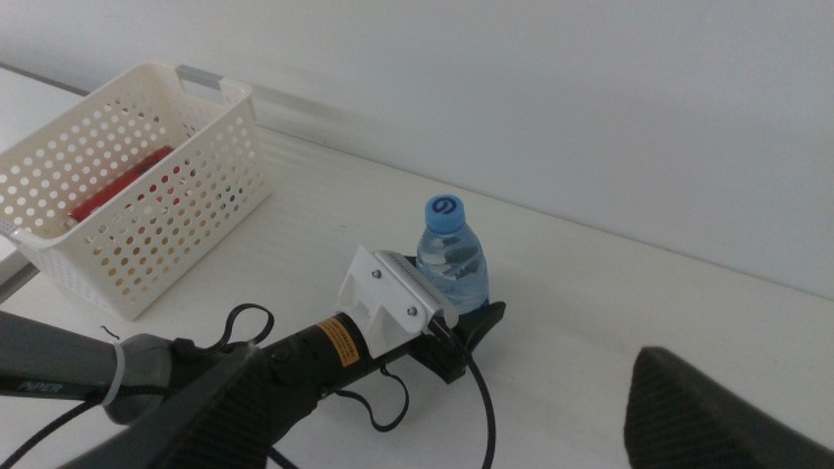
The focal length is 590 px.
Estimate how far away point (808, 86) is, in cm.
44.9
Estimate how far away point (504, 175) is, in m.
0.695
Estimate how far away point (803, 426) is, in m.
0.490
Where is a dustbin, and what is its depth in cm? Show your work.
Pixel: (214, 176)
Edge pixels: (36, 266), (235, 82)
Span in the image = √((235 − 36)² + (266 − 82)²) = 271 px
Real span ≈ 26.8 cm
Distance = focal length × real span / span in the image = 590 × 26.8 / 271 = 58.3 cm
